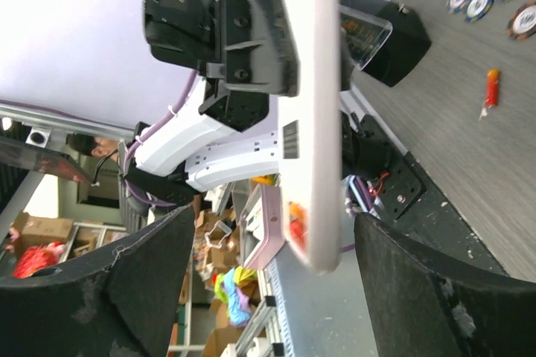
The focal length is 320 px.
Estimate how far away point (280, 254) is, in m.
0.821
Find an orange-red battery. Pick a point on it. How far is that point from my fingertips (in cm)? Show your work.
Where the fingertips would meet: at (272, 216), depth ≈ 14.9 cm
Orange-red battery: at (493, 74), depth ≈ 35.6 cm
Forward = object depth − fingertip depth = 35.6 − 14.9 = 20.7 cm
Right of the fingertips ≈ 24.3 cm
Down from the fingertips ≈ -13.5 cm
Straight-line distance = √(forward² + right² + down²) = √(20.7² + 24.3² + (-13.5)²) = 34.7 cm
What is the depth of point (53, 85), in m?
0.653
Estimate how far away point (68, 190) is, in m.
3.953
